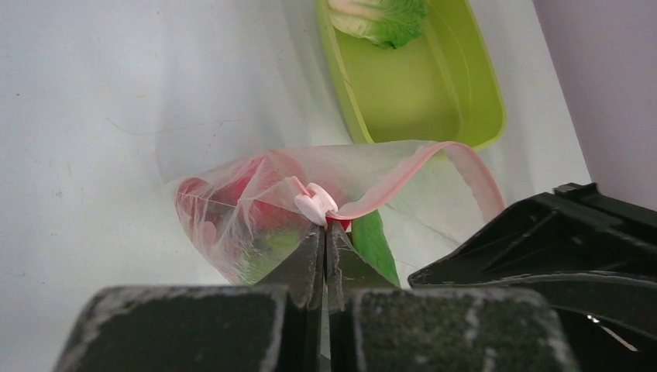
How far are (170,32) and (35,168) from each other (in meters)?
0.243

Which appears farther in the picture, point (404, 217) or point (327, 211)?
point (404, 217)

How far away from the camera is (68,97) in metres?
0.408

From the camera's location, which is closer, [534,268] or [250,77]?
[534,268]

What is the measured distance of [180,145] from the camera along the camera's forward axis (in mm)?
442

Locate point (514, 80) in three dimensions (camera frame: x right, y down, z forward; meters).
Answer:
(0.381, -0.221, 0.688)

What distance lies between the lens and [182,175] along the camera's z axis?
1.431 feet

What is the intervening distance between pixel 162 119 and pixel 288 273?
42.6 centimetres

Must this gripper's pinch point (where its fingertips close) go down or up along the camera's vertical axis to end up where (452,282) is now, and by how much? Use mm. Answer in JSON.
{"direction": "down", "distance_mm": 29}

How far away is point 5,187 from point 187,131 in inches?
7.97

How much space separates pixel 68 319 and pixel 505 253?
445 mm

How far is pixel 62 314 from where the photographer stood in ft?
1.202

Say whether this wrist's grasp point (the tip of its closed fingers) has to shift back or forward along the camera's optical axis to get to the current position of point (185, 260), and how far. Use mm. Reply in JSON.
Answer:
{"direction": "forward", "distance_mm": 270}

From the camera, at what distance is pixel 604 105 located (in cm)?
72.8

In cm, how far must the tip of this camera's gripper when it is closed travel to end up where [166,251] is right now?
33.9

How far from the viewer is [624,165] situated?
0.716m

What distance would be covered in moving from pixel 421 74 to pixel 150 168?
0.469m

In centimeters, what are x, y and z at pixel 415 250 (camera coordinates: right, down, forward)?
(13.6, 10.3, 53.4)

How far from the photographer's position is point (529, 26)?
2.428 ft

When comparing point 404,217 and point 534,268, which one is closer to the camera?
point 534,268

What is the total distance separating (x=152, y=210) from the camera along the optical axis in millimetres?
416

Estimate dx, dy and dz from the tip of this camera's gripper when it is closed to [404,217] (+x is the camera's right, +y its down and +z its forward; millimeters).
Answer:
(121, 31, 390)

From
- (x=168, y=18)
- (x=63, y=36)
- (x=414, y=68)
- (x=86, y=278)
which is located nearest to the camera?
(x=86, y=278)

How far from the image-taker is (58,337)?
0.362 m

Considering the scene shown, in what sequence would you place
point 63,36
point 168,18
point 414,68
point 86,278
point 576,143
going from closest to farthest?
point 86,278 → point 63,36 → point 168,18 → point 414,68 → point 576,143

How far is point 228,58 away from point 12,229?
13.12 inches

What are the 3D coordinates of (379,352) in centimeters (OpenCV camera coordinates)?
(0.4, 1.5, 3.1)
